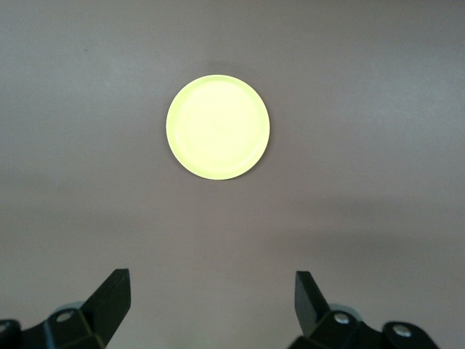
[request] Distance from the jaw tips to the small round bright yellow plate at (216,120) along the approach axis?
[reply] Approximately 36.6 cm
[request] in gripper-cam coordinates, is the small round bright yellow plate an up move or a down move?
[reply] Up
